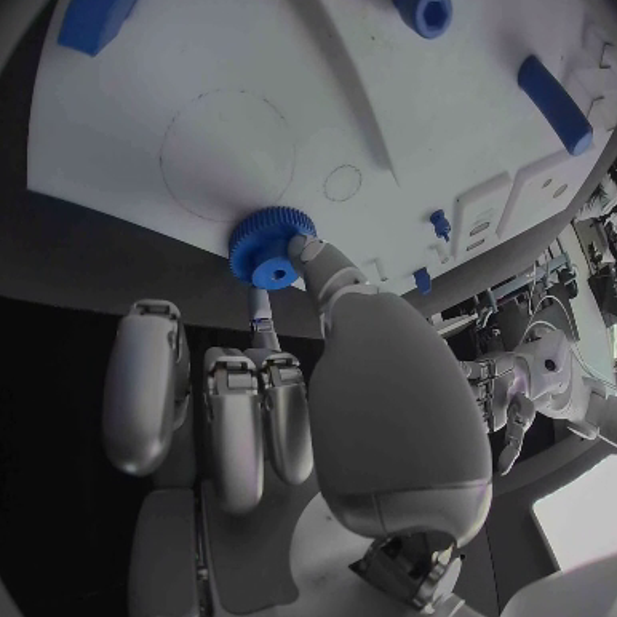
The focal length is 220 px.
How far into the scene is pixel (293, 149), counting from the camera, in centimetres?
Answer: About 9.0 cm.
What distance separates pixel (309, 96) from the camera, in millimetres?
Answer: About 71 mm.
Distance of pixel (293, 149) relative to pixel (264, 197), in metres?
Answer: About 0.028 m.
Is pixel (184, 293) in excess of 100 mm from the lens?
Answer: Yes.
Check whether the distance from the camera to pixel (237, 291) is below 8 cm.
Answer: No.
